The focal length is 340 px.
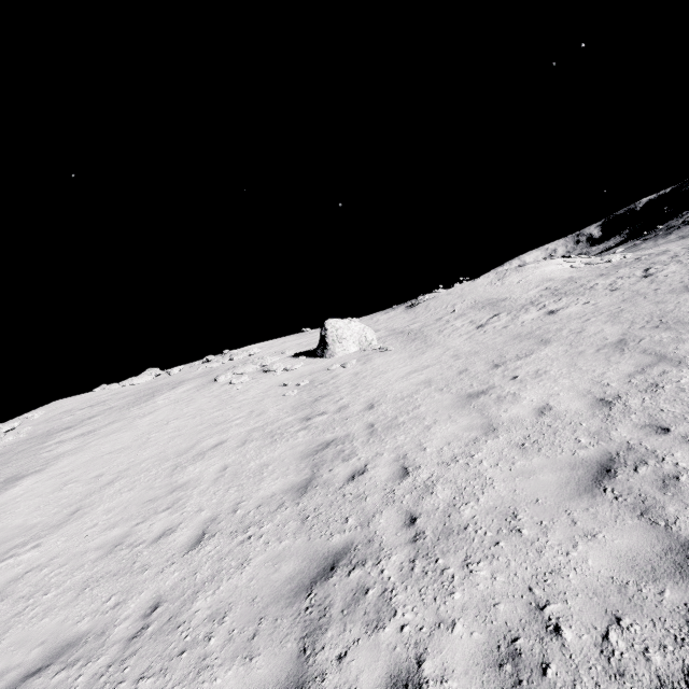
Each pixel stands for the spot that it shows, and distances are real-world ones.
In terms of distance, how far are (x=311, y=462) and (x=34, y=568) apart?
612 centimetres

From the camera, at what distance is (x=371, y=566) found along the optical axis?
4629 mm

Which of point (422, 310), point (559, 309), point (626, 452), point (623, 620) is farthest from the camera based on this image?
point (422, 310)

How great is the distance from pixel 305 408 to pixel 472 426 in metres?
6.43

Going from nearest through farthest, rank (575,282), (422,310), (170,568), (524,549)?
1. (524,549)
2. (170,568)
3. (575,282)
4. (422,310)

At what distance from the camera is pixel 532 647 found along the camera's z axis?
306 centimetres

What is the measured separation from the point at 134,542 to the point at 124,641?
9.03 ft

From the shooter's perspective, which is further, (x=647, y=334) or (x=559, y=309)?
(x=559, y=309)

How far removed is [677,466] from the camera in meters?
4.51

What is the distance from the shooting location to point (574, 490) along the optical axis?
4742mm

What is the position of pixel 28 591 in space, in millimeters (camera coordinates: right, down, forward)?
(-6041, 4723, 6586)

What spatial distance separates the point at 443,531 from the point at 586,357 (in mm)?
6914

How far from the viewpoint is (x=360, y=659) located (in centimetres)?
349

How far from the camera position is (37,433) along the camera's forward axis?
1878 centimetres

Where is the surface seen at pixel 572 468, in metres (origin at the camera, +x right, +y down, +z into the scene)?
(3.43, 1.87, 5.19)

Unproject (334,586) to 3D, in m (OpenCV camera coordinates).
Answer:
(-0.13, 3.17, 4.52)

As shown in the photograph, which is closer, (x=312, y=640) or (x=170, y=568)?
(x=312, y=640)

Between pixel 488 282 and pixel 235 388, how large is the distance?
921 inches

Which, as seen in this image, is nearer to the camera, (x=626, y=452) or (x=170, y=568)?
(x=626, y=452)

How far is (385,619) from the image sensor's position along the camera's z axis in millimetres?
3824

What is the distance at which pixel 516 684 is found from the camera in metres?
2.84

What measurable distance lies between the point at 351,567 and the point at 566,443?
4.11 meters

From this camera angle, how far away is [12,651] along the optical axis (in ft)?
17.1
